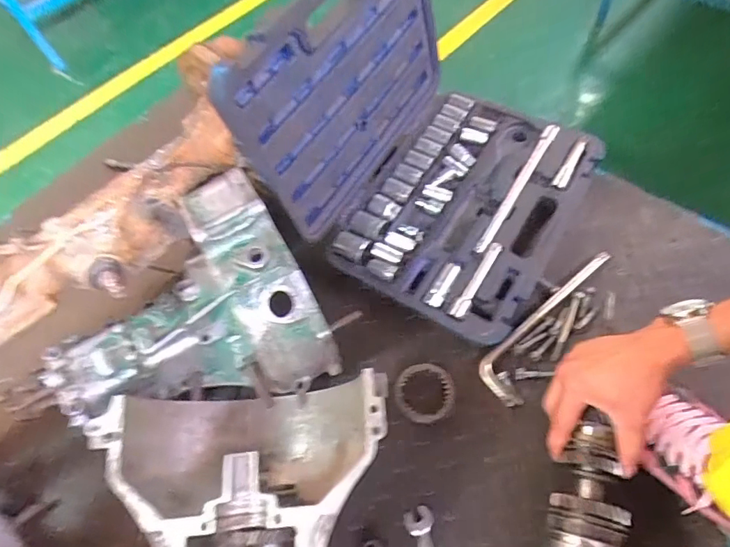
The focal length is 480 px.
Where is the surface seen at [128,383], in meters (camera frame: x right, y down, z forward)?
(-0.277, 0.129, 0.557)

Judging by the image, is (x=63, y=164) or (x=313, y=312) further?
(x=63, y=164)

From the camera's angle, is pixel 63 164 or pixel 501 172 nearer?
pixel 501 172

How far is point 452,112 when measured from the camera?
0.748 meters

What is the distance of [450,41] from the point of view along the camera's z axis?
5.408ft

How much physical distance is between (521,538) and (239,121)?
0.549m

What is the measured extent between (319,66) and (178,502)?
0.540m

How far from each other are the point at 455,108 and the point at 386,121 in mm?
120

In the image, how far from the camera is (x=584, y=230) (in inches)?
26.11

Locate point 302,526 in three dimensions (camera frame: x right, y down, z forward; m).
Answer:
(-0.058, 0.234, 0.440)

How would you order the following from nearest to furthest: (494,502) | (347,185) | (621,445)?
(621,445)
(494,502)
(347,185)

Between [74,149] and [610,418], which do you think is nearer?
[610,418]

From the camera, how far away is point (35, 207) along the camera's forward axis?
0.809 meters

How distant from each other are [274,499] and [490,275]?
375 millimetres

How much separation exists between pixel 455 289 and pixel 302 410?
0.818 feet

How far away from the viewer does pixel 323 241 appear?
66.6 centimetres

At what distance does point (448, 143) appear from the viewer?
729 millimetres

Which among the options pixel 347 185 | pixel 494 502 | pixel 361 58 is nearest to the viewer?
pixel 494 502

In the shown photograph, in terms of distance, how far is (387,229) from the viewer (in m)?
0.674

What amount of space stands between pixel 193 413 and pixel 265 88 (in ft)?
1.281

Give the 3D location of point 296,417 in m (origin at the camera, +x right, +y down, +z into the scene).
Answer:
(-0.085, 0.180, 0.592)

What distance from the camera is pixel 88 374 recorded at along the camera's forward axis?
54.0cm

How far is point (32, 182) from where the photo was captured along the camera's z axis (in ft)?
4.836
